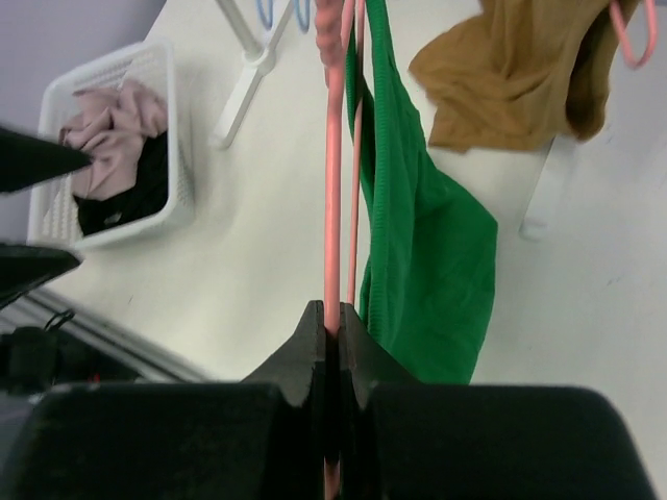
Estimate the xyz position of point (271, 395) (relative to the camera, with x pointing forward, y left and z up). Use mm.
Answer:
(35, 6, -12)

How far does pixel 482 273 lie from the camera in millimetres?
503

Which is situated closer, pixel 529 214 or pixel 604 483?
pixel 604 483

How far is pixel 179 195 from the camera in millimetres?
593

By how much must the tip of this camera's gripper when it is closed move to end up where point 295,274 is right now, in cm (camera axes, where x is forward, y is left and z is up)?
(44.5, 5.9, -1.0)

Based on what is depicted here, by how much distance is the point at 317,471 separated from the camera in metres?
0.063

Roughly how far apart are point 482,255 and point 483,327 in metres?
0.089

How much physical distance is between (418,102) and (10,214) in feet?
2.537

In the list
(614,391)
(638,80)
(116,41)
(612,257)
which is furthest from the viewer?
(116,41)

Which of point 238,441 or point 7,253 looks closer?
point 238,441

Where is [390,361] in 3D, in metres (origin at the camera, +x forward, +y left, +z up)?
(0.088, -0.011, -0.023)

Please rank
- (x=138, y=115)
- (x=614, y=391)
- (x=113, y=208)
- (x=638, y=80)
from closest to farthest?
(x=614, y=391), (x=638, y=80), (x=138, y=115), (x=113, y=208)

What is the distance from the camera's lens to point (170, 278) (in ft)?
2.142

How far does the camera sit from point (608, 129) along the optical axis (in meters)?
0.532

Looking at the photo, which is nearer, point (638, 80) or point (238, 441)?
point (238, 441)

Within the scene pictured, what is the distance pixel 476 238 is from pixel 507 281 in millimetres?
67

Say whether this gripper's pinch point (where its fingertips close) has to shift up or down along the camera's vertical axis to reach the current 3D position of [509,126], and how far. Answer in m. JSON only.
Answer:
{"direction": "up", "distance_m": 0.196}

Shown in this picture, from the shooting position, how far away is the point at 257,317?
1.940 ft

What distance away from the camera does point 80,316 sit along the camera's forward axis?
0.680m

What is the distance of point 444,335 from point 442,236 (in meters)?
0.121

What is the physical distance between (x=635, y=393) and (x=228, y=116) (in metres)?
0.692

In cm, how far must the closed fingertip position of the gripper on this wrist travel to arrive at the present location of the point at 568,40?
33.4

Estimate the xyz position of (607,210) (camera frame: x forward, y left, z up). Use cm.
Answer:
(50.4, -33.6, 5.4)

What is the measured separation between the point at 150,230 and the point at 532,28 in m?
0.582

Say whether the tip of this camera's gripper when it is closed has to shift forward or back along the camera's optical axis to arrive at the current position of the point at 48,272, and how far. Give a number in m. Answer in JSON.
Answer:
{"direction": "forward", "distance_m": 0.073}

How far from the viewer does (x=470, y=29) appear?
625 mm

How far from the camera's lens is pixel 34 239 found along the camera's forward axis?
2.037 feet
